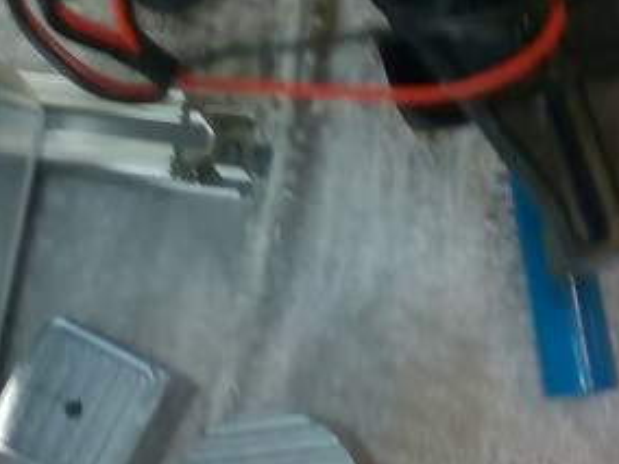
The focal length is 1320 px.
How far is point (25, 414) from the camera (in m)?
0.352
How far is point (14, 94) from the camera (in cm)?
35.6
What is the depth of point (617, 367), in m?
0.342
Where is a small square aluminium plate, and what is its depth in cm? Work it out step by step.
Location: (81, 412)
Endpoints: (12, 372), (153, 451)
Size in the image = sqrt((153 - 12)^2 + (451 - 372)^2) = 162 px
True size ≈ 4.3 cm
Depth = focal length * true size / size in the image = 1320 * 4.3 / 162 = 35.0 cm
